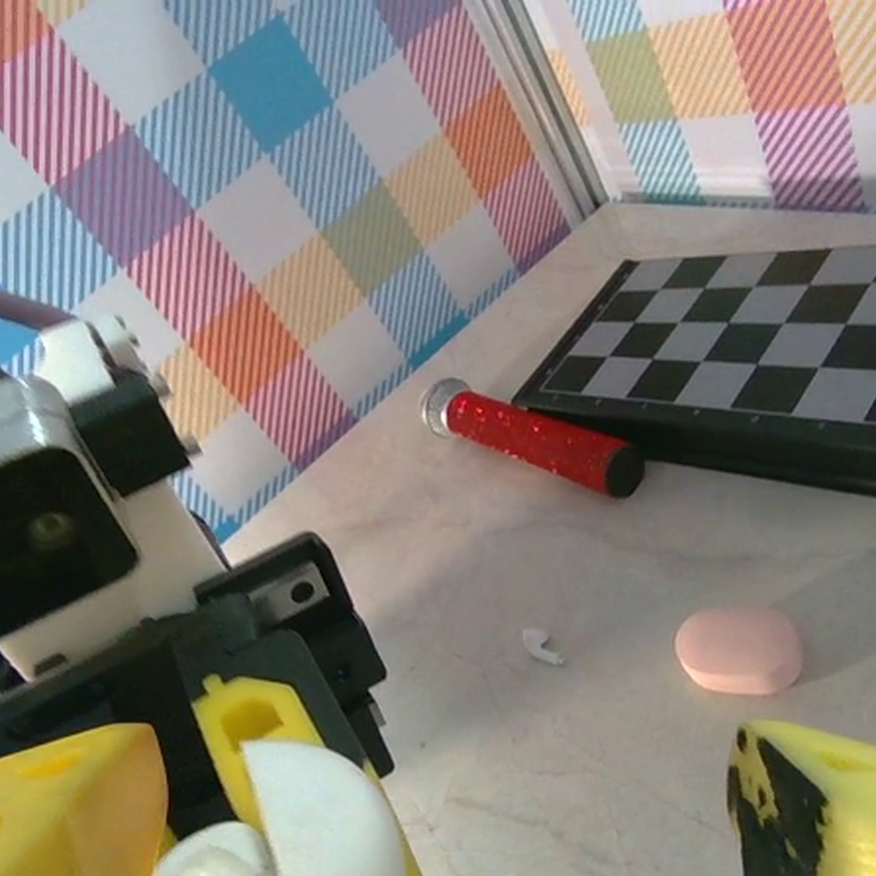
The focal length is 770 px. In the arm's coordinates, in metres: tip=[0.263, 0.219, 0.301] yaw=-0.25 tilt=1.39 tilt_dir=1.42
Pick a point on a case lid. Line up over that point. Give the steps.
Case lid: at (322, 833)
Going straight down, the gripper lands: below the picture
Offset right in the picture ≈ -0.024 m
Offset up in the picture ≈ 0.000 m
Picture right, in the arm's axes = (cos(yaw), sin(yaw)) = (cos(-0.25), sin(-0.25)) = (0.969, -0.247)
Picture up, in the arm's axes = (-sin(yaw), cos(yaw)) = (0.247, 0.969)
Move = offset right × picture right + offset up × picture up = -0.024 × (0.969, -0.247) + 0.000 × (0.247, 0.969) = (-0.023, 0.006) m
Target = tip + move = (0.263, 0.219) + (-0.023, 0.006) = (0.240, 0.225) m
Length of the move = √((-0.023)² + 0.006²) = 0.024 m
Lined up before the move (within 0.02 m)? 0.024 ≥ 0.02, so no
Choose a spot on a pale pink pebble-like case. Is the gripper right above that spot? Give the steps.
Pale pink pebble-like case: at (737, 649)
Going straight down, the gripper lands: below the picture
Offset right in the picture ≈ 0.029 m
Offset up in the picture ≈ 0.194 m
Picture right, in the arm's axes = (cos(yaw), sin(yaw)) = (cos(-0.25), sin(-0.25)) = (0.969, -0.247)
Picture up, in the arm's axes = (-sin(yaw), cos(yaw)) = (0.247, 0.969)
Move = offset right × picture right + offset up × picture up = 0.029 × (0.969, -0.247) + 0.194 × (0.247, 0.969) = (0.076, 0.181) m
Target = tip + move = (0.263, 0.219) + (0.076, 0.181) = (0.339, 0.400) m
Length of the move = √(0.076² + 0.181²) = 0.196 m
Lined up (within 0.02 m)? 0.196 ≥ 0.02, so no
